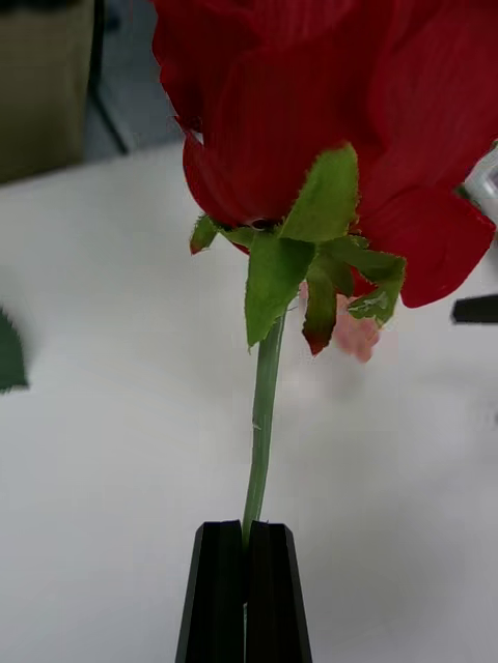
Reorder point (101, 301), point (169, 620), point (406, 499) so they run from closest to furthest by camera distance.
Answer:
point (169, 620) → point (101, 301) → point (406, 499)

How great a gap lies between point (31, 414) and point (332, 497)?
279 mm

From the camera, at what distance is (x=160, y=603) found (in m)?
0.31

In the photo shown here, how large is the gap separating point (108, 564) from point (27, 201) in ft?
1.04

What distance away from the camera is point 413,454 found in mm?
441

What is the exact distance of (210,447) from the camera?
36.2 cm

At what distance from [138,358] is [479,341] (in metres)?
0.44

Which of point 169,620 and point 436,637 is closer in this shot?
point 169,620

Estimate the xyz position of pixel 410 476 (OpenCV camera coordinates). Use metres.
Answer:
(0.174, 0.154, 0.431)

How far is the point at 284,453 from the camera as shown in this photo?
386 mm

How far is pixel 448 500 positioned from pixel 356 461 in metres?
0.12

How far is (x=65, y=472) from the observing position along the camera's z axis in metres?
0.32

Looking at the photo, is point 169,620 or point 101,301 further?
point 101,301

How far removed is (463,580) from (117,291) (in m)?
0.46

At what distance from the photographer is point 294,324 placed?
0.43m

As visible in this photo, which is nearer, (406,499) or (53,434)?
(53,434)

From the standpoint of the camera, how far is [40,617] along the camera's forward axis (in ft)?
0.93

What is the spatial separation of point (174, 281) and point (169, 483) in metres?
0.19

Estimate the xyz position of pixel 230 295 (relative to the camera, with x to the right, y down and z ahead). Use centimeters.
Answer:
(-1.6, -3.7, 41.6)

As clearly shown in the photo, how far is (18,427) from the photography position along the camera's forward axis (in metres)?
0.31

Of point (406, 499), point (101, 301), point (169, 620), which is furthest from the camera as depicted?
point (406, 499)

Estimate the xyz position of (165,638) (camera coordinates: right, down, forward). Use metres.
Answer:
(-0.062, 0.235, 0.306)

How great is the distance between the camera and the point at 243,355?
0.40 metres
